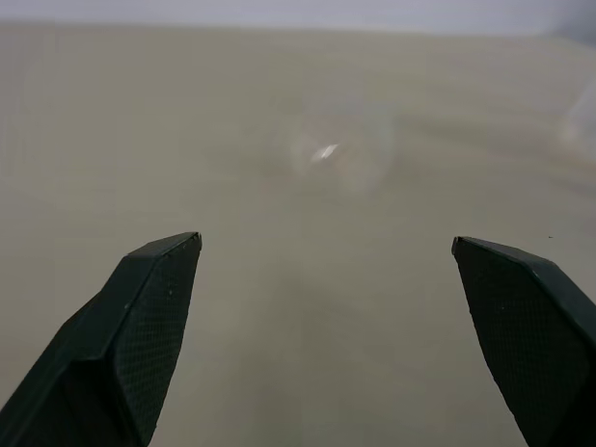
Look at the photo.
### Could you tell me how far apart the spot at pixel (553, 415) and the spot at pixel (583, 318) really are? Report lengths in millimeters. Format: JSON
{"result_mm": 18}

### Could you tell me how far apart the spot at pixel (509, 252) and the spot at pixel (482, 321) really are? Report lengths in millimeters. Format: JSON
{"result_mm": 17}

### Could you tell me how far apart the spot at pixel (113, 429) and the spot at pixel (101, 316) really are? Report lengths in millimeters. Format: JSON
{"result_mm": 19}

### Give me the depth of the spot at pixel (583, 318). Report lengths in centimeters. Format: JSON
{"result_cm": 6.1}

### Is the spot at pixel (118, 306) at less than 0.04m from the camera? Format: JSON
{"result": false}

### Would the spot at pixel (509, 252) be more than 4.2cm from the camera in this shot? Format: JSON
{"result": true}

